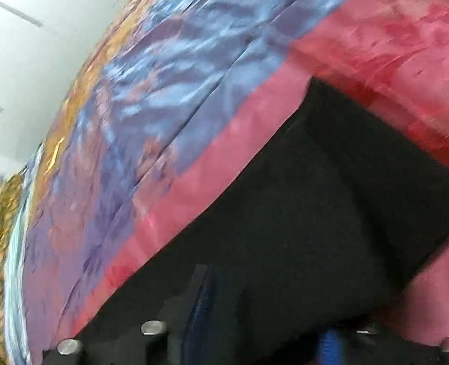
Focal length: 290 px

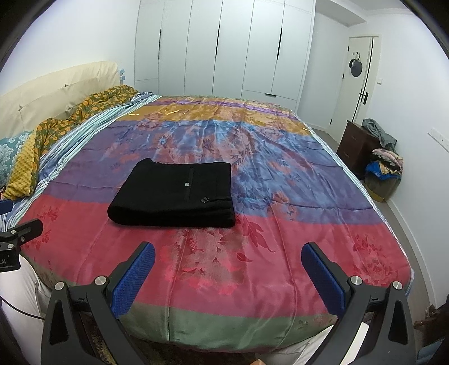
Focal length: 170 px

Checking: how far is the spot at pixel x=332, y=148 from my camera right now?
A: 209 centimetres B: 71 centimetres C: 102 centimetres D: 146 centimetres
A
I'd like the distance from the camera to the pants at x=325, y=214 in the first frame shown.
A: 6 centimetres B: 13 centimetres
B
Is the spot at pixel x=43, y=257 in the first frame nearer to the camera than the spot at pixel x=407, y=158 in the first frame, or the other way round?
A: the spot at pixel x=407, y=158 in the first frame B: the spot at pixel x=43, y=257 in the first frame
A
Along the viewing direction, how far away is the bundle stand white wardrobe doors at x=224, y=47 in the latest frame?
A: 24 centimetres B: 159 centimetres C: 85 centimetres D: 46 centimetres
B
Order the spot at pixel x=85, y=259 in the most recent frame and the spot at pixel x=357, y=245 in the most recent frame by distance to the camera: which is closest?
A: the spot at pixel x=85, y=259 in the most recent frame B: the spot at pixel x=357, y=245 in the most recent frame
A
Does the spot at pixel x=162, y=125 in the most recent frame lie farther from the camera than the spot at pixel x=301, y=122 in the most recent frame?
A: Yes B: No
B
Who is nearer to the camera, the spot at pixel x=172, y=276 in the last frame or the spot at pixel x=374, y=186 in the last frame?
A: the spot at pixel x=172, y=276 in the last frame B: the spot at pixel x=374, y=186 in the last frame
A
